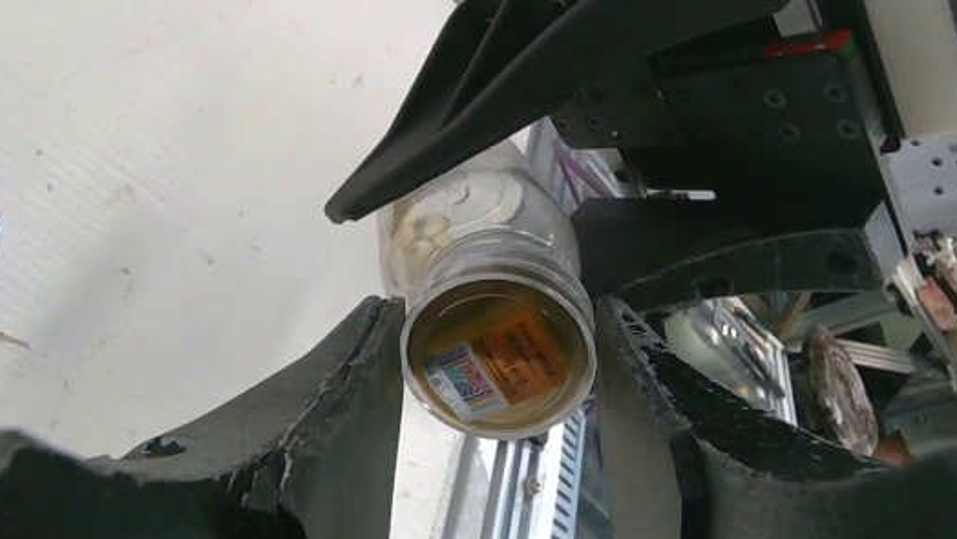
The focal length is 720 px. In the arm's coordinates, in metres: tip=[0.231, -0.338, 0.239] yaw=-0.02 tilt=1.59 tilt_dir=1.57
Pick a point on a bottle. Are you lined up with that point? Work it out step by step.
Bottle: pixel (477, 247)
Spot straight below the gripper: (501, 313)
Error right in the image: about -0.010 m
Error up in the image: about 0.011 m
Image right, in the arm's axes = (cos(yaw), sin(yaw)) = (cos(-0.02), sin(-0.02)) = (1.000, -0.020)
Image up, in the arm's axes = (-sin(yaw), cos(yaw)) = (0.020, 1.000)
Move = error right * image right + error up * image up = -0.010 * (1.000, -0.020) + 0.011 * (0.020, 1.000) = (-0.010, 0.011) m
New position = tip + move = (0.231, -0.338) + (-0.010, 0.011) = (0.221, -0.327) m
Distance to move = sqrt((-0.010)^2 + 0.011^2) = 0.015 m
Lined up (within 0.02 m)? 0.015 < 0.02, so yes
